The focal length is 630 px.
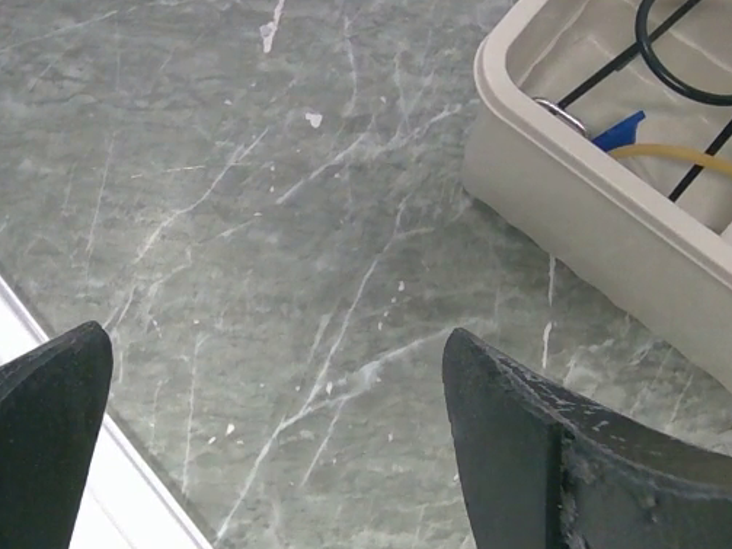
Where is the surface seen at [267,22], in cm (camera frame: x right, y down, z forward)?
(-7.5, -19.0, 46.5)

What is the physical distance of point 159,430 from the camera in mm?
383

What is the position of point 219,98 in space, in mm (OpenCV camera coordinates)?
(-107, -128, 445)

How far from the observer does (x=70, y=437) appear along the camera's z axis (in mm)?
118

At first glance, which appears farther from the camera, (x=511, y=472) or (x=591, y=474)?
(x=511, y=472)

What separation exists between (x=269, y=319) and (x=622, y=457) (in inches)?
13.56

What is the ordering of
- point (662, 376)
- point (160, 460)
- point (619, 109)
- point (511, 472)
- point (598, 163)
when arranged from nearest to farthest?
point (511, 472)
point (598, 163)
point (160, 460)
point (662, 376)
point (619, 109)

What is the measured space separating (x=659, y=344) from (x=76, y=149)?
0.421 m

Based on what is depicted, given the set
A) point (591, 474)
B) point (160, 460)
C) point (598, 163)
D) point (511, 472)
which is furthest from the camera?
point (160, 460)

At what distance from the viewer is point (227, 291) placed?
410mm

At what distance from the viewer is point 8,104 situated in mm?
423

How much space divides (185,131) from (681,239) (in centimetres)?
31.5

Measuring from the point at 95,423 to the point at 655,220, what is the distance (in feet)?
0.855

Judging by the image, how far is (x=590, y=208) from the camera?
344 mm

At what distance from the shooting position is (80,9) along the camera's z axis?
1.474 feet

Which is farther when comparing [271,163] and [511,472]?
[271,163]

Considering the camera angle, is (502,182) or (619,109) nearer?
(502,182)

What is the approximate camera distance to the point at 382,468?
1.297ft

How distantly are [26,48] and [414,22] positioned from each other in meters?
0.291

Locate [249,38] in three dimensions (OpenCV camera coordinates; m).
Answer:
(-0.088, -0.177, 0.460)

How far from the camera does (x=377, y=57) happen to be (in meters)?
0.470

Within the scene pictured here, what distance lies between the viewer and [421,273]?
1.414ft

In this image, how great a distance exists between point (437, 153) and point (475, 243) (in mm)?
71
